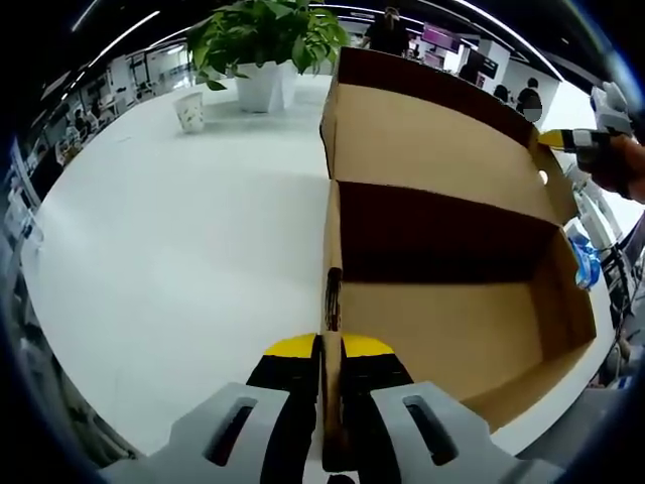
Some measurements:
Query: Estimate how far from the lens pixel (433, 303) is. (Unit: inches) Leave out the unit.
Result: 6.9
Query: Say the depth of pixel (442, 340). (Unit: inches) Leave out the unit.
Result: 6.1
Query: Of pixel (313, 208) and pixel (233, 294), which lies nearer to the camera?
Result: pixel (233, 294)
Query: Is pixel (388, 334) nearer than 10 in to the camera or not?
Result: yes
